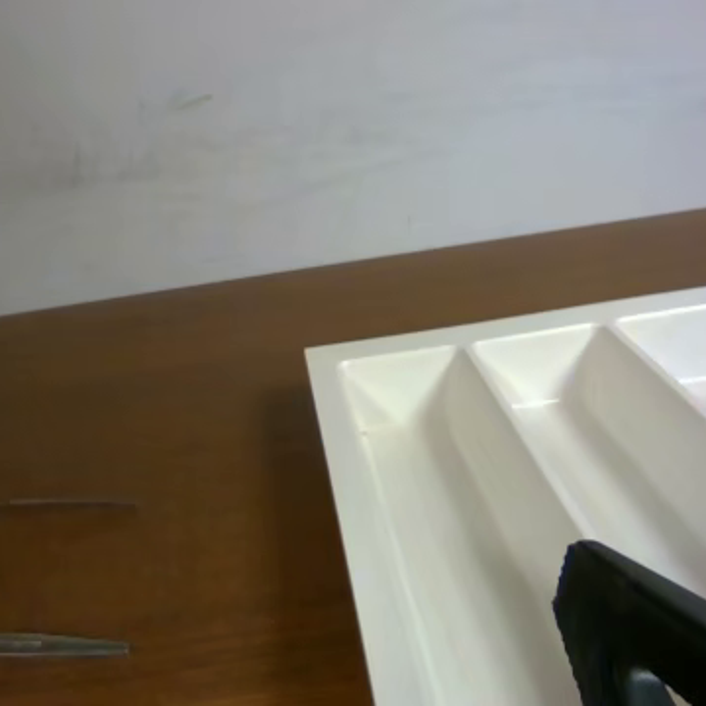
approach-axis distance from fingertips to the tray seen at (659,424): 0.196 metres
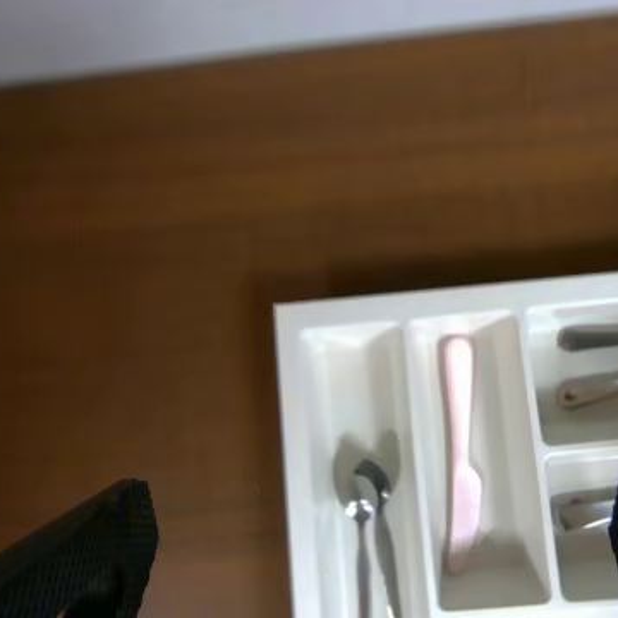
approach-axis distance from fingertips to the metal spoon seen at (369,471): 0.252 metres
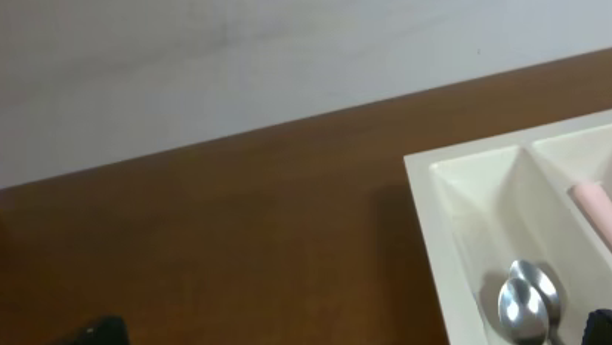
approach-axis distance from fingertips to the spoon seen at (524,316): 0.137 metres
